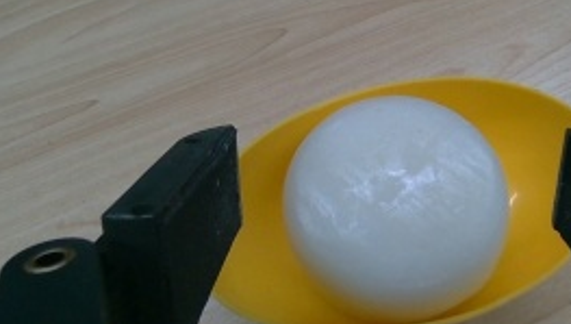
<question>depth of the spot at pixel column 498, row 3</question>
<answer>Around 23.4 cm.</answer>
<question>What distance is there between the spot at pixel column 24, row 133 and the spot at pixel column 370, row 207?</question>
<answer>Around 18.2 cm.</answer>
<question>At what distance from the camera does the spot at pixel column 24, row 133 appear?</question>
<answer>Around 23.6 cm.</answer>
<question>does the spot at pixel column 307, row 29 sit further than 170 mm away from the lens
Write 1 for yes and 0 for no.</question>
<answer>1</answer>
